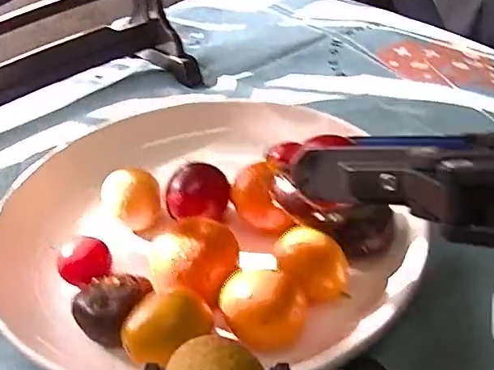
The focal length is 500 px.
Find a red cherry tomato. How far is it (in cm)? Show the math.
Location: (82, 260)
Endpoints: (58, 272), (108, 247)
Apparent size = √((108 − 58)² + (272 − 247)²) = 56 px
Physical size ≈ 3.0 cm
Distance from the camera = focal length × physical size ÷ apparent size = 500 × 3.0 ÷ 56 = 26.8 cm
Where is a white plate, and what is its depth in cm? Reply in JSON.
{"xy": [50, 206], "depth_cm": 31.8}
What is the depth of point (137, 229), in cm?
30.2
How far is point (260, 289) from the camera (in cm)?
21.4
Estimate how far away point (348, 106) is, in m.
0.382
